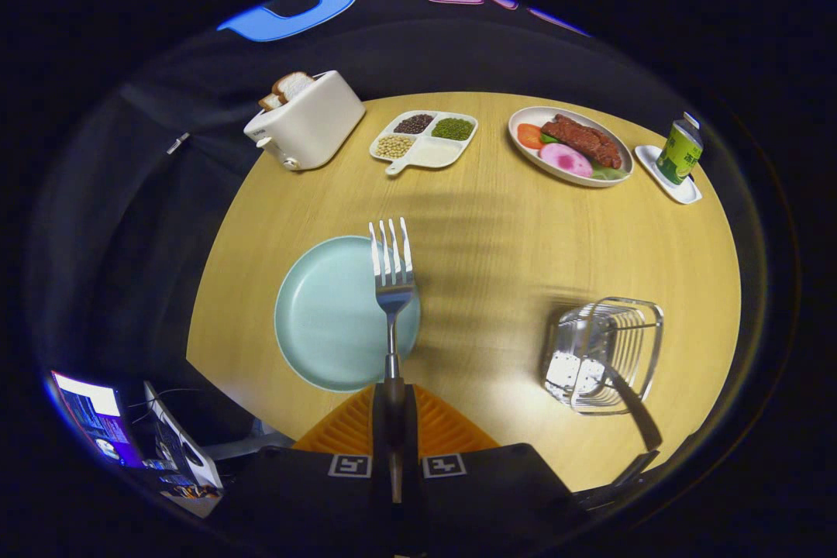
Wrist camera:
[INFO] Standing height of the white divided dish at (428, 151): 2.0 cm
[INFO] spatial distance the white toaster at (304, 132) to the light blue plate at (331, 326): 36.1 cm
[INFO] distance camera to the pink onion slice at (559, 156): 26.0 cm
